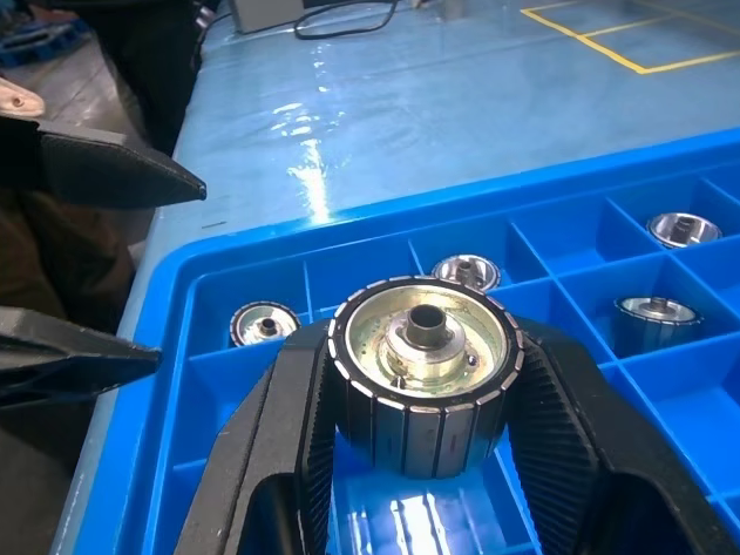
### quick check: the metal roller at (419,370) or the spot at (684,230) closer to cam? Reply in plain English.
The metal roller at (419,370) is in front.

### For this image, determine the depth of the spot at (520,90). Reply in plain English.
Around 19.4 inches.

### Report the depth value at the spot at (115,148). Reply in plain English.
Somewhere near 5.6 inches.

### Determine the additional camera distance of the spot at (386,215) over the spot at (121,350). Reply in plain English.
Something like 4.4 inches.

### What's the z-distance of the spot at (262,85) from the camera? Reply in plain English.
The spot at (262,85) sits about 23.5 inches away.

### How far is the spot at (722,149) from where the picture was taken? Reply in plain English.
Roughly 9.5 inches from the viewpoint.

